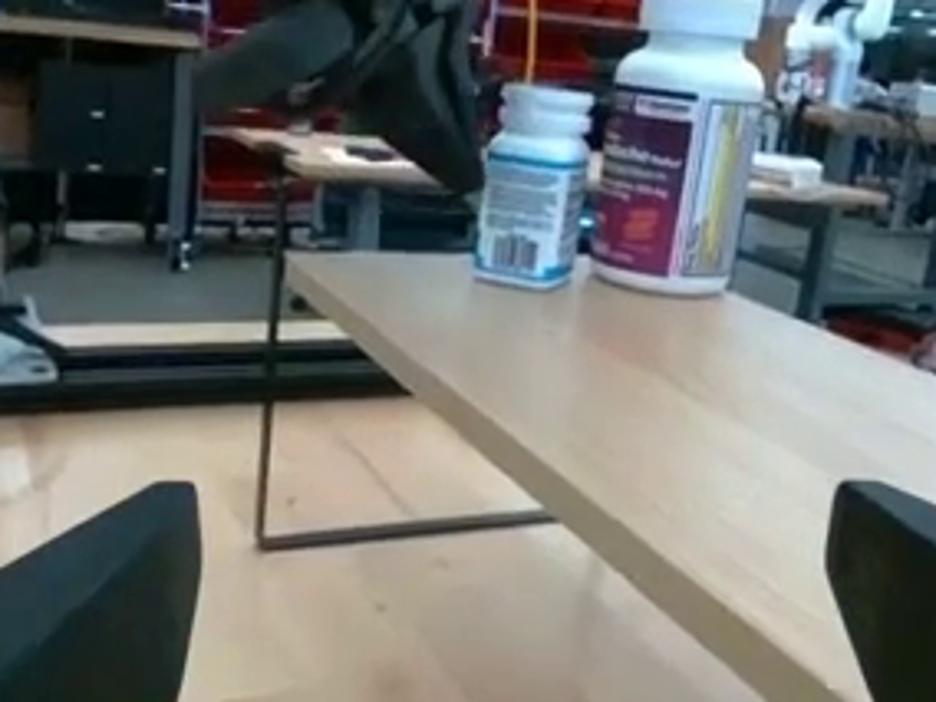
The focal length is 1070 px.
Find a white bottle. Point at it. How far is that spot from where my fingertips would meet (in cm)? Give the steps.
Where the fingertips would meet: at (512, 517), depth: about 10.9 cm
White bottle: at (532, 196), depth: about 43.8 cm
Forward = object depth - fingertip depth = 43.8 - 10.9 = 32.9 cm
Right of the fingertips: about 4.0 cm
Down from the fingertips: about -7.6 cm
Straight-line distance = sqrt(forward^2 + right^2 + down^2) = sqrt(32.9^2 + 4.0^2 + (-7.6)^2) = 34.0 cm
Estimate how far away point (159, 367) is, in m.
0.691
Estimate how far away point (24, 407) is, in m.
0.640
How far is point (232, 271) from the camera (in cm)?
372.8
